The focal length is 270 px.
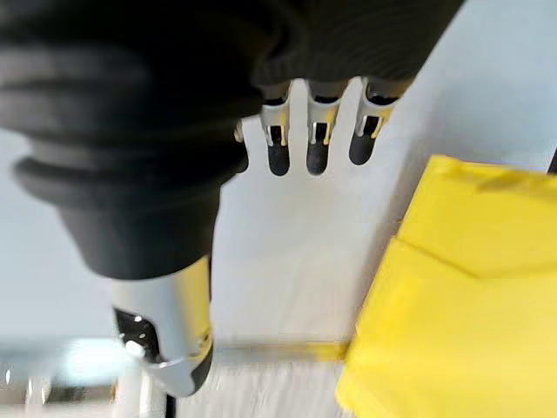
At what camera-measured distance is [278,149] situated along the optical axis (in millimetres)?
207

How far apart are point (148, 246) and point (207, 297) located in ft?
0.153

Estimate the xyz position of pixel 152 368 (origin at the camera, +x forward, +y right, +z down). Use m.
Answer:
(0.088, -0.036, 0.047)

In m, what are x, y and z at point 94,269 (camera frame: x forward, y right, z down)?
(0.064, -0.040, 0.011)

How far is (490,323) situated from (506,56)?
34.3 cm

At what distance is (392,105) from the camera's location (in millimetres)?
154

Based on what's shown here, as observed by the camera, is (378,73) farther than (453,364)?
No

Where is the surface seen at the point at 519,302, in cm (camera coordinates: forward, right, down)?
(22.1, 20.4, 6.5)

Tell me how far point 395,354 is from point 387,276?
8.5 centimetres

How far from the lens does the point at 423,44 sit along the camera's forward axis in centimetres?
6.3

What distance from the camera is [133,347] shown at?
7.9 cm

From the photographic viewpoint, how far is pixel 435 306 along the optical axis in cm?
27.7

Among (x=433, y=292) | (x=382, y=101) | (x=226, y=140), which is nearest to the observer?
(x=226, y=140)

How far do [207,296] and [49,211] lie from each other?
17.7 centimetres

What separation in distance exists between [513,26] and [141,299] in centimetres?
51.5

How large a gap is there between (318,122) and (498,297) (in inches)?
8.51

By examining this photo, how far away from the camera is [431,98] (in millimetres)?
319

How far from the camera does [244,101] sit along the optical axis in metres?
0.060

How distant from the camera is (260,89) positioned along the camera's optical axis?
0.212ft

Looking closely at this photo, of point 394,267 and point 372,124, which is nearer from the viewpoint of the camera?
point 372,124

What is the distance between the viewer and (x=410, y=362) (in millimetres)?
288

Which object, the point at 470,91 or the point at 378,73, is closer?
the point at 378,73

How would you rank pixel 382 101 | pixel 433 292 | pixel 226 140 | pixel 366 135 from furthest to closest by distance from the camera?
pixel 433 292, pixel 366 135, pixel 382 101, pixel 226 140
